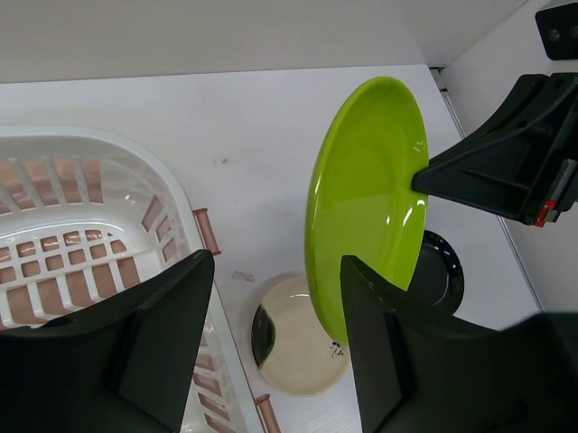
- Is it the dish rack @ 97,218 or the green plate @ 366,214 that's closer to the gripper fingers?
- The green plate.
